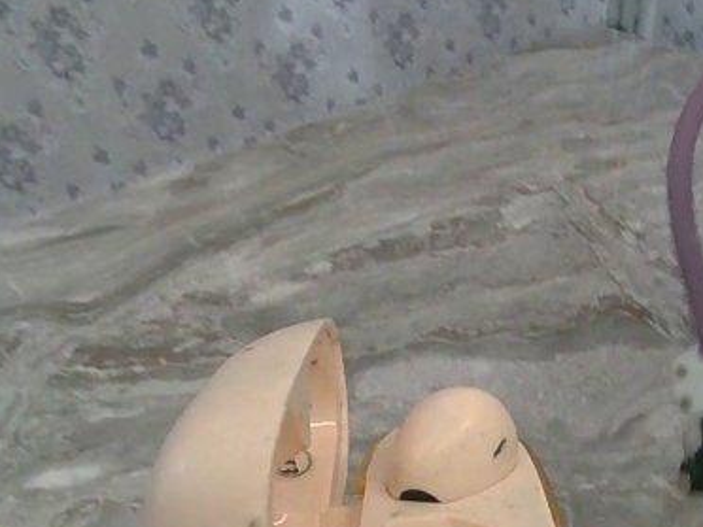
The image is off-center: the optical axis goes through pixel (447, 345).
What are the coordinates, in centimeters, of the earbud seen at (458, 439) in a camera-centered frame with axes x right, y down, z forward?

0.1, 1.1, 8.4

